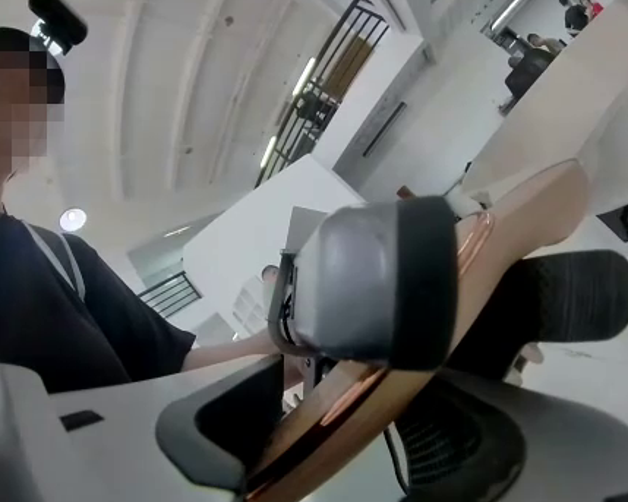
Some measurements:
Question: Pixel (362, 62) — depth? Roughly is fine.
Answer: That's 2.6 m.

Question: depth from camera for pixel (374, 169)
Roughly is fine.
Answer: 4.0 m.

Question: Say the depth of pixel (157, 297). Roughly is fine.
Answer: Around 4.4 m.

Question: Say which is more distant from the camera: pixel (240, 224) or pixel (142, 205).
Answer: It's pixel (142, 205).

Question: If you measured straight from pixel (240, 224) to pixel (142, 205) with a ruler, what would you get? Roughly is fine.
Answer: 4.5 m or so.

Question: Pixel (154, 208) or pixel (489, 79): which one is farther away from the camera?
Answer: Pixel (154, 208), by depth.

Question: Based on this photo, what's the distance between pixel (489, 79) and pixel (374, 169)? Roughly is fine.
Answer: Best guess: 2.6 m.

Question: How long would a straight line from pixel (362, 62) to pixel (157, 297) be? Roughly is fine.
Answer: My estimate is 5.9 m.

